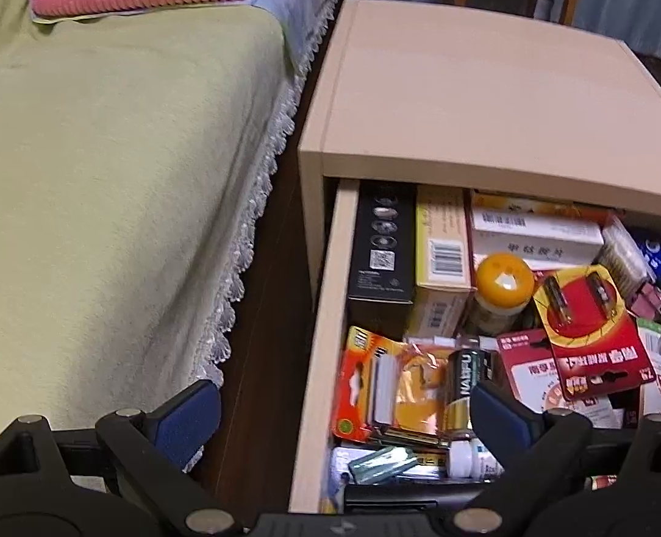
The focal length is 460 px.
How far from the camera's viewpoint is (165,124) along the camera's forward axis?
1.542 ft

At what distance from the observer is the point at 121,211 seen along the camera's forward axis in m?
0.40

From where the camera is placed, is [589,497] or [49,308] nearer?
[589,497]

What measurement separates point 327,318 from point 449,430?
0.342 ft

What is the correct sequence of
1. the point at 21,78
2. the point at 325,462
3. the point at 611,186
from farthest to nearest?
the point at 21,78 → the point at 611,186 → the point at 325,462

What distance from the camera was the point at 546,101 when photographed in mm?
361

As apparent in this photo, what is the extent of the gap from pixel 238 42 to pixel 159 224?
1.139 feet

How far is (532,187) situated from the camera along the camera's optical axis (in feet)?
1.02

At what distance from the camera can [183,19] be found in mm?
656

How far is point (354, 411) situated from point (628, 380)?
7.61 inches

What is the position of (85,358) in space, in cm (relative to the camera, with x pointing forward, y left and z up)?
(32.4, 19.4, -7.0)

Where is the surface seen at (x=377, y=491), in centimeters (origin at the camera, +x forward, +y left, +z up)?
(23.2, -2.5, -12.2)

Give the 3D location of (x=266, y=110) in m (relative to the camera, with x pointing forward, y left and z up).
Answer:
(0.720, 0.106, 0.259)

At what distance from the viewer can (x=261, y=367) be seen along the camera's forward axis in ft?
2.33

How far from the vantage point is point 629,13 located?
1.30 m

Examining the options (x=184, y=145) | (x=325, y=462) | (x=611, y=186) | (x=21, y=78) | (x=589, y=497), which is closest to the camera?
(x=589, y=497)

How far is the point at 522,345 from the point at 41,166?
50.4cm

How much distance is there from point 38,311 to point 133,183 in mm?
157

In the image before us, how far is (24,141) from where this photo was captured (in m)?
0.47

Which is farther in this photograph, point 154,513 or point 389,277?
point 389,277

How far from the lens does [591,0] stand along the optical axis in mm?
1320

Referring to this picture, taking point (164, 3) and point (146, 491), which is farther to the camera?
point (164, 3)

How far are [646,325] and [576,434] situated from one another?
278mm
